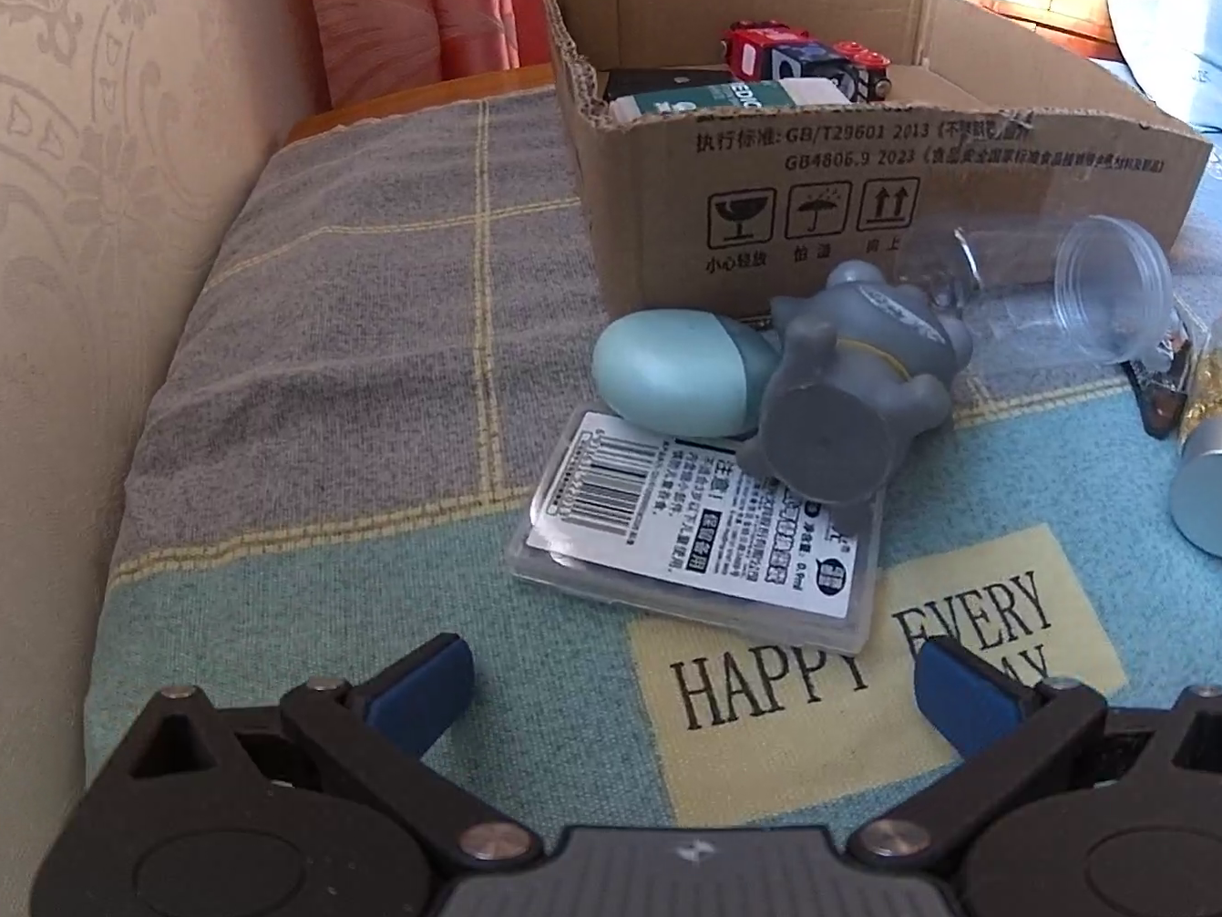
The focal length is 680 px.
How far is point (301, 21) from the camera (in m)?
0.375
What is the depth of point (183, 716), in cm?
7.1
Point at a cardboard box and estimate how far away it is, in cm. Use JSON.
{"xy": [725, 211], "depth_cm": 18.1}
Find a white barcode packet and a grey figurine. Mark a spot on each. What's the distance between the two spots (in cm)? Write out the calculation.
White barcode packet: at (644, 520), depth ≈ 16.4 cm
Grey figurine: at (872, 359), depth ≈ 14.6 cm
Offset across the image ≈ 6.3 cm
Depth offset = 16.4 - 14.6 = 1.8 cm
Distance = √(offset across the image² + depth offset²) = √(6.3² + 1.8²) = 6.6 cm
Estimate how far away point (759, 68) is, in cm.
32.0
